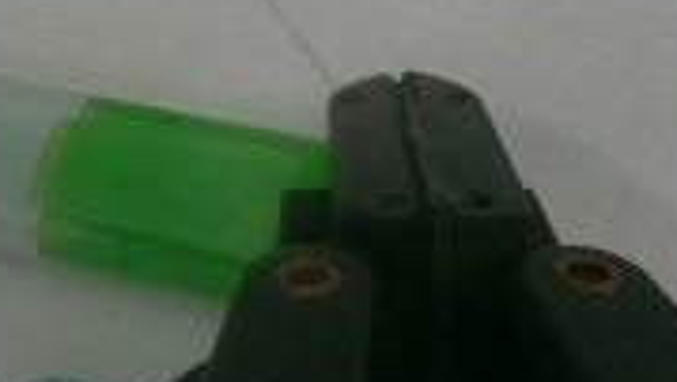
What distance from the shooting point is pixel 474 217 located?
75 millimetres

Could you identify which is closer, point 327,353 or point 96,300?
point 327,353

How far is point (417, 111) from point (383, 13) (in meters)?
0.040

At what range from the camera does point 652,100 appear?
0.119 meters

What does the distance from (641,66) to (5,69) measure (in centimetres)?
10.0

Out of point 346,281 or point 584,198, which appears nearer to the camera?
point 346,281

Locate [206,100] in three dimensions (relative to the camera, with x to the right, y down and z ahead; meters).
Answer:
(-0.021, -0.014, 0.127)

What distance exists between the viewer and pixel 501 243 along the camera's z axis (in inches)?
2.99

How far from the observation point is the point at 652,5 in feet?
0.405

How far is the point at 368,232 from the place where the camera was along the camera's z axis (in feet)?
0.249

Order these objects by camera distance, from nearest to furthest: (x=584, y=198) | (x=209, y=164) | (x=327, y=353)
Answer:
(x=327, y=353) → (x=209, y=164) → (x=584, y=198)

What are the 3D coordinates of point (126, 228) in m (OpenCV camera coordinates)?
(-0.028, 0.005, 0.110)

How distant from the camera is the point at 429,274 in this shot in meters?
0.076

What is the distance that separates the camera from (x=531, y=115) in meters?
0.121

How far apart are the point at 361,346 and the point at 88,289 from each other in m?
0.069

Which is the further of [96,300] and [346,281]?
[96,300]

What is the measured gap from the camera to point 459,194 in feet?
0.256

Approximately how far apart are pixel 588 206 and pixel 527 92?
19mm

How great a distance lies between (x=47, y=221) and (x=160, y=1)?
42 millimetres

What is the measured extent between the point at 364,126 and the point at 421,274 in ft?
0.068

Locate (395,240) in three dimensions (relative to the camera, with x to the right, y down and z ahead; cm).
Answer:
(0.5, 0.4, 7.6)

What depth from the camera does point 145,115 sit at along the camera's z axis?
116 millimetres

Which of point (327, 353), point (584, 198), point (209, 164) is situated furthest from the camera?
point (584, 198)
